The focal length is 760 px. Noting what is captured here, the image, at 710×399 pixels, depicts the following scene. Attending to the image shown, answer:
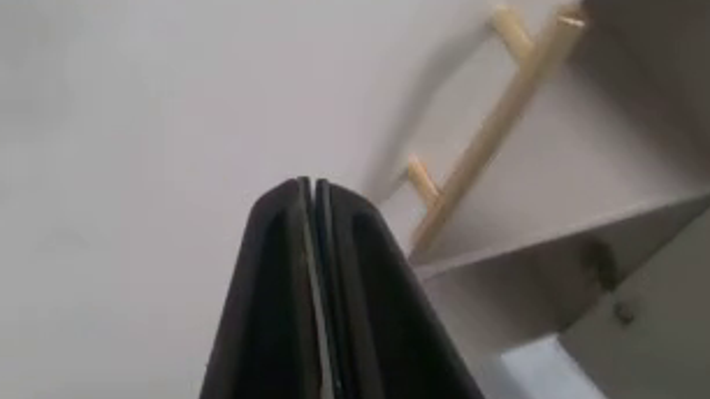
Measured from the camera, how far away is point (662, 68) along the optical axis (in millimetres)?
743

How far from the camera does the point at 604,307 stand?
34.59 inches

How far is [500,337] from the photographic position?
3.082 ft

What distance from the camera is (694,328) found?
31.34 inches

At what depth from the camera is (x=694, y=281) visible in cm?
78.1

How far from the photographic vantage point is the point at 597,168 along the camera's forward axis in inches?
26.59

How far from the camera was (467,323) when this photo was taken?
92.9cm

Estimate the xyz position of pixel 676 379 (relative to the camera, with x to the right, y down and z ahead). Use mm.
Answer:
(335, 191, 832)

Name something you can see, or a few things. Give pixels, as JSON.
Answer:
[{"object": "gold bar handle", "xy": [493, 121]}]

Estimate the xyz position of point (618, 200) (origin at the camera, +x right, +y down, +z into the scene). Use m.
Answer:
(0.218, 0.002, 0.666)

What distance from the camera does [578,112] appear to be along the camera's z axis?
702 millimetres
